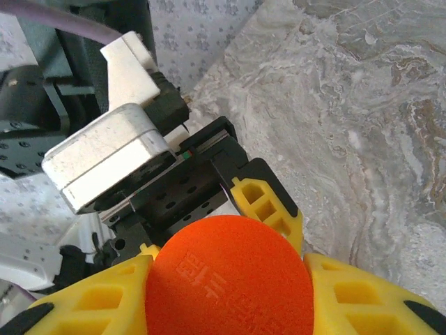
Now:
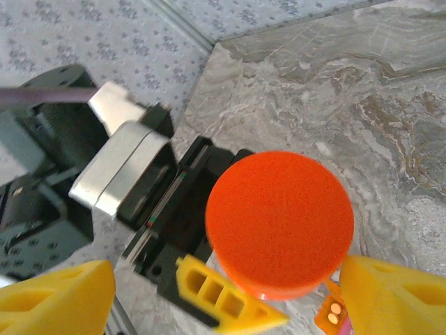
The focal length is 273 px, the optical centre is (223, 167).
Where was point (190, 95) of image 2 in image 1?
[236, 32]
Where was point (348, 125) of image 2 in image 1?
[389, 124]
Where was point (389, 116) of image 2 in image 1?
[438, 130]
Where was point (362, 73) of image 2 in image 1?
[431, 71]
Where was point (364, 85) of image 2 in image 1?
[427, 85]
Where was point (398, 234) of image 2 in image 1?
[393, 250]
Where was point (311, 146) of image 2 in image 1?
[342, 132]
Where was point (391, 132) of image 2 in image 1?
[433, 147]
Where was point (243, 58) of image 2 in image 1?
[306, 8]
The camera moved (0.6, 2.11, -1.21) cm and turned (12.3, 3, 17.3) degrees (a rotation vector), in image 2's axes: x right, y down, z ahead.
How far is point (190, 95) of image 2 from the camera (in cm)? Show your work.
In image 1: (236, 32)
Lens distortion: small
Without the rotation = (236, 32) rotated by (-12.3, -3, -17.3) degrees = (192, 102)
Parallax in y = 102 - 95 = 7 px, too small to triangulate
Depth by eye ~ 81.7 cm
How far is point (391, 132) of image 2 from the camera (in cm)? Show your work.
In image 1: (433, 147)
Lens distortion: small
Without the rotation = (433, 147) rotated by (-12.3, -3, -17.3) degrees = (402, 148)
Parallax in y = 148 - 132 = 16 px
Pixels from centre = 148 - 167 = -19 px
Depth = (focal length * move down - pixels from centre * move ahead) / parallax = (273 * 2.11 - (-19) * (-1.21)) / 16 = (576.03 - 22.99) / 16 = 553.04 / 16 = 34.6 cm
